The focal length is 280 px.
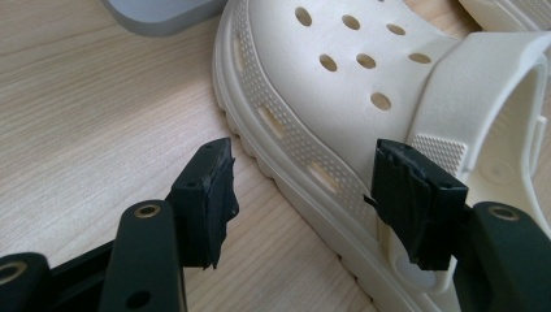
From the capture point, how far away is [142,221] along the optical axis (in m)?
0.064

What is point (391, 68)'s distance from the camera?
0.362 ft

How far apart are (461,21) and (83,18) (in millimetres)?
302

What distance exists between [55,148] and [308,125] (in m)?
0.124

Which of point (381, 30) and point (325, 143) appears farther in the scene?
point (381, 30)

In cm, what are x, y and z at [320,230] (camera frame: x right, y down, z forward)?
(2.5, 4.1, 15.6)

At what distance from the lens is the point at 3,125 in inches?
5.26

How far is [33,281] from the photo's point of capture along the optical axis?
0.167 ft

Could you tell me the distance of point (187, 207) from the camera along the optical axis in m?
0.072

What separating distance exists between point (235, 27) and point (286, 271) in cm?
12.8

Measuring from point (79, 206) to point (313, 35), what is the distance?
13.5cm

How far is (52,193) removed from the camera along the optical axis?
13.2 cm

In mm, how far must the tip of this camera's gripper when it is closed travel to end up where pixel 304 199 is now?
29

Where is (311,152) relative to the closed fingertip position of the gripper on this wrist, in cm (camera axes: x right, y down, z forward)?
(0.5, -0.9, 0.3)

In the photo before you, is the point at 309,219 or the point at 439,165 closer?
the point at 439,165

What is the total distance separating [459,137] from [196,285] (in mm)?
130

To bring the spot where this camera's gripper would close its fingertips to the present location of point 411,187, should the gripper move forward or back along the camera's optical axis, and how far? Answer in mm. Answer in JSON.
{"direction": "back", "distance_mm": 36}

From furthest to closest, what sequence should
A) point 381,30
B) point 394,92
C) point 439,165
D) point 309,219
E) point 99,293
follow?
point 309,219, point 381,30, point 394,92, point 439,165, point 99,293

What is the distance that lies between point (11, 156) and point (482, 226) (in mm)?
184

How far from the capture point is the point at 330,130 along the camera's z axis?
0.106 m

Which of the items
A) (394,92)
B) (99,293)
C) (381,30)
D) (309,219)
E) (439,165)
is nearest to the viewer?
(99,293)

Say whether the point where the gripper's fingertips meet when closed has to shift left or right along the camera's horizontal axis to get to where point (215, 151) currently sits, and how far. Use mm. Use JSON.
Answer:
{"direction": "left", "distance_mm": 29}

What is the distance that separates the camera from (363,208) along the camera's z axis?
0.112 metres

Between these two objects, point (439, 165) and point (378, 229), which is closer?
point (439, 165)

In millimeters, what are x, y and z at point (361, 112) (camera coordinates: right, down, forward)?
(32, -16, 103)

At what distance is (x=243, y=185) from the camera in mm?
159

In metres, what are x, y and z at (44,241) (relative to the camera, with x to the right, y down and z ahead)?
(-0.104, 0.038, 0.126)
